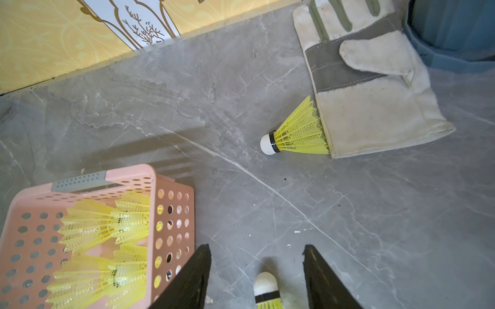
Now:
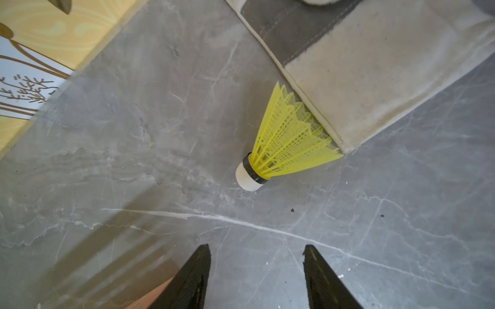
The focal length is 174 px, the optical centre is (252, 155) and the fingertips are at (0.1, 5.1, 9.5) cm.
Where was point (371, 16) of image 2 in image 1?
[380, 88]
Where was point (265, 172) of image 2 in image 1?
[281, 146]
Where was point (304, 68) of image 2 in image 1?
[329, 99]
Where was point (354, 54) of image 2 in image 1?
[361, 104]
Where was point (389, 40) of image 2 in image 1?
[385, 106]
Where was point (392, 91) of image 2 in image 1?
[374, 134]
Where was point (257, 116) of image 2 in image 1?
[288, 114]
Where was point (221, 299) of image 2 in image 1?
[213, 215]
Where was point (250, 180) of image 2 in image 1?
[270, 146]
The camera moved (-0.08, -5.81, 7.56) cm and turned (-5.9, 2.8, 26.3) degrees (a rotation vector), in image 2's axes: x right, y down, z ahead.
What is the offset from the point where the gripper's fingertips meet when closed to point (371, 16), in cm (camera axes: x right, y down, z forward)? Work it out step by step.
Same point in image 1: (380, 88)
Lens distortion: small
Corrected for the turn = (380, 88) rotated by (5.9, -2.8, -26.3) degrees = (327, 19)
Shift in x = 327 − 371 = -44 px
Pixels from centre = 327 − 252 = 75 px
Depth = (focal length × move right − pixels from centre × move ahead) / shift = (174 × (-0.08) − 75 × 7.56) / (-44) = (-13.92 − 567) / (-44) = -580.92 / (-44) = 13.2 cm
Right of the camera ≈ 9.0 cm
Down from the camera ≈ -9.9 cm
Offset = (right, down, depth) − fingertips = (9.0, -9.9, 13.2) − (0.1, 5.1, 9.5) = (8.9, -15.0, 3.7) cm
Would the fingertips close on that exact spot? no
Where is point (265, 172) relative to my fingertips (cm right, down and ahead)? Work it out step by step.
Same point in image 1: (281, 146)
Lens distortion: small
Corrected for the turn = (281, 146) rotated by (5.9, -2.8, -26.3) degrees = (262, 118)
Shift in y = 118 − 172 = -54 px
Pixels from centre = 118 − 155 = -37 px
Depth = (focal length × move down − pixels from centre × move ahead) / shift = (174 × (-5.81) − (-37) × 7.56) / (-54) = (-1010.94 − (-279.72)) / (-54) = -731.22 / (-54) = 13.5 cm
Right of the camera ≈ 0.9 cm
Down from the camera ≈ 1.2 cm
Offset = (right, down, depth) − fingertips = (0.9, 1.2, 13.5) − (0.1, 5.1, 9.5) = (0.8, -3.9, 4.0) cm
Would the fingertips close on that exact spot? no
